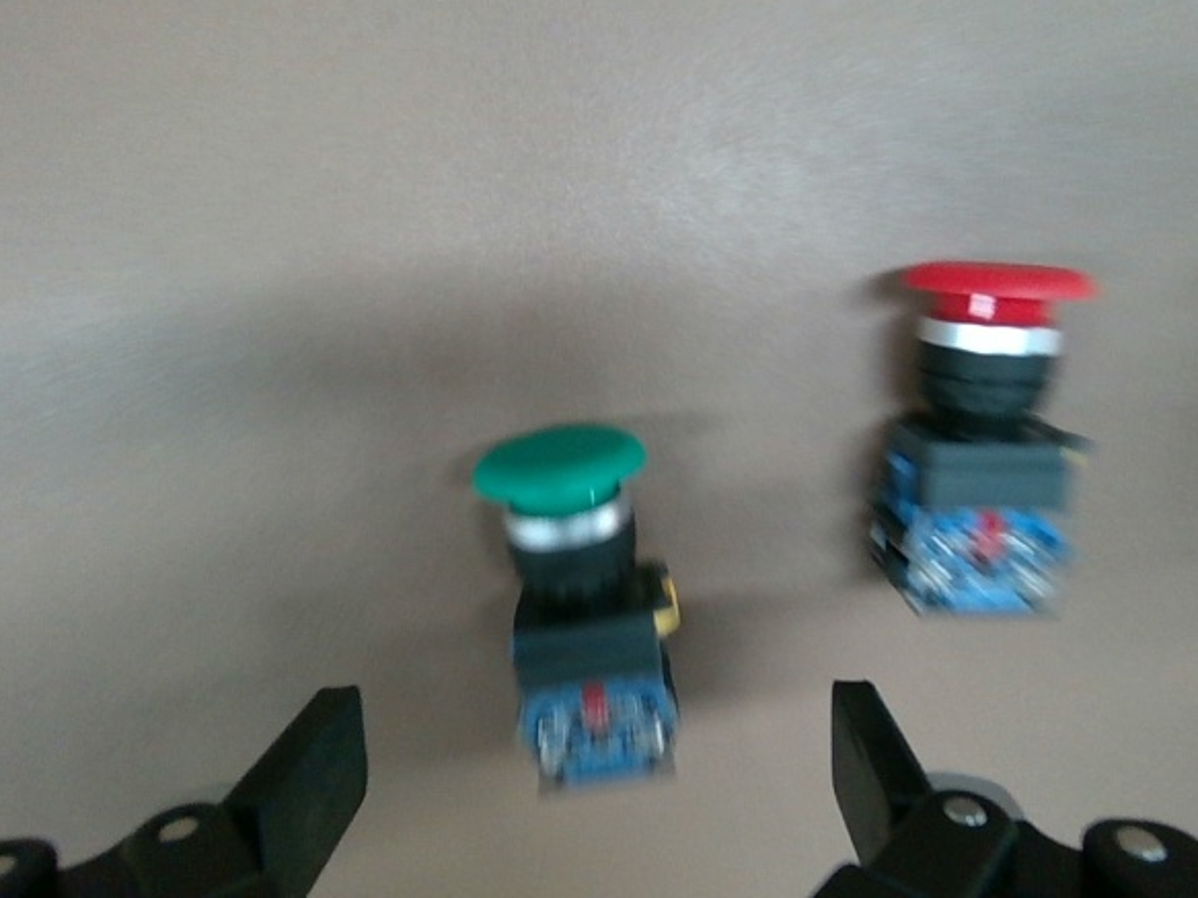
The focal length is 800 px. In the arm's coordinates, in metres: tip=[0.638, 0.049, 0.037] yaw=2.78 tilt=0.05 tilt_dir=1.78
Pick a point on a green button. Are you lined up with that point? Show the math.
Green button: at (586, 599)
Going straight down, the gripper lands at: (599, 663)
Gap right in the image ≈ -0.003 m
Gap up in the image ≈ 0.014 m
Image right, in the arm's axes = (cos(yaw), sin(yaw)) = (cos(2.78), sin(2.78)) = (-0.935, 0.354)
Image up, in the arm's axes = (-sin(yaw), cos(yaw)) = (-0.354, -0.935)
Move = gap right × image right + gap up × image up = -0.003 × (-0.935, 0.354) + 0.014 × (-0.354, -0.935) = (-0.002, -0.014) m
Target = tip + move = (0.638, 0.049) + (-0.002, -0.014) = (0.636, 0.035) m
Length of the move = √((-0.002)² + (-0.014)²) = 0.014 m
Lined up (within 0.02 m)? 0.014 < 0.02, so yes
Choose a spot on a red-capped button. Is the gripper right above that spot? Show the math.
Red-capped button: at (983, 438)
Going straight down, the gripper lands at: (599, 663)
Gap right in the image ≈ 0.086 m
Gap up in the image ≈ 0.050 m
Image right, in the arm's axes = (cos(yaw), sin(yaw)) = (cos(2.78), sin(2.78)) = (-0.935, 0.354)
Image up, in the arm's axes = (-sin(yaw), cos(yaw)) = (-0.354, -0.935)
Move = gap right × image right + gap up × image up = 0.086 × (-0.935, 0.354) + 0.050 × (-0.354, -0.935) = (-0.098, -0.016) m
Target = tip + move = (0.638, 0.049) + (-0.098, -0.016) = (0.540, 0.033) m
Length of the move = √((-0.098)² + (-0.016)²) = 0.099 m
Lined up (within 0.02 m)? 0.099 ≥ 0.02, so no
